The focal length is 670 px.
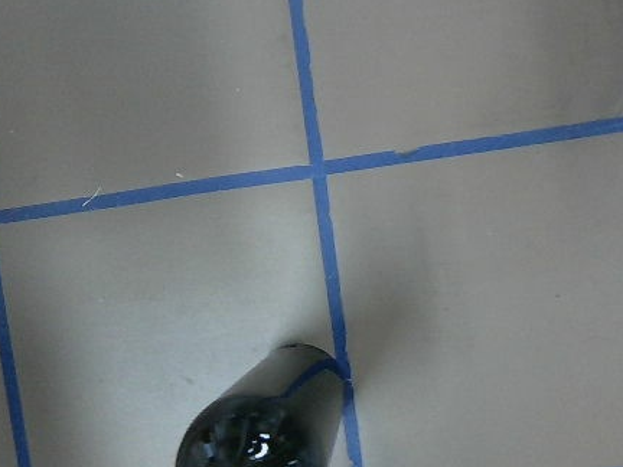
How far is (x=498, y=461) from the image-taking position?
0.461 meters

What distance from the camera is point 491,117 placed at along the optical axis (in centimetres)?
44.8

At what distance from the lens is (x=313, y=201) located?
46.9cm

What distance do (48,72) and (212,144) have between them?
5.00 inches

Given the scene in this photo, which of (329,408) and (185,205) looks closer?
(329,408)

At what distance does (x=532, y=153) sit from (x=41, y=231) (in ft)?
1.148

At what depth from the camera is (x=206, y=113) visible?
1.560ft

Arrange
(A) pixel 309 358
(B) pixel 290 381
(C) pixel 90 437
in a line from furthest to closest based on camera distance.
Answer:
(C) pixel 90 437 > (A) pixel 309 358 > (B) pixel 290 381

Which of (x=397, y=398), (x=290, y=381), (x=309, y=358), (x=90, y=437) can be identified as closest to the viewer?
(x=290, y=381)

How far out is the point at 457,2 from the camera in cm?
44.7

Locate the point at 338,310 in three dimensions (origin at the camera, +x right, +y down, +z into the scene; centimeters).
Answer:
(1.9, 5.4, 47.1)

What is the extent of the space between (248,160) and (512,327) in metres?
0.217

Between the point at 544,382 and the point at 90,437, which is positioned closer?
the point at 544,382

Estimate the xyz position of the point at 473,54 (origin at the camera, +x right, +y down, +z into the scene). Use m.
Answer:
(0.110, -0.122, 0.448)

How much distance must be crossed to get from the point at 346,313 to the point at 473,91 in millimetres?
176

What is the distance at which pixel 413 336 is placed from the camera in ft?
1.524

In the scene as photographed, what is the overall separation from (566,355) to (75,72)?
39.5cm

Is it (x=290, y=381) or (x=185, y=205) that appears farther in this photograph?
(x=185, y=205)

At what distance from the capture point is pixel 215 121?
475mm

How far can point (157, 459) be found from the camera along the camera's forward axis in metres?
0.495

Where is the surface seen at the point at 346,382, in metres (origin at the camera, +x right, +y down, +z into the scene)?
(0.025, 0.105, 0.473)

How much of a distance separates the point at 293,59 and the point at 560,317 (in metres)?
0.256

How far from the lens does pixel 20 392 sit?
1.662 feet
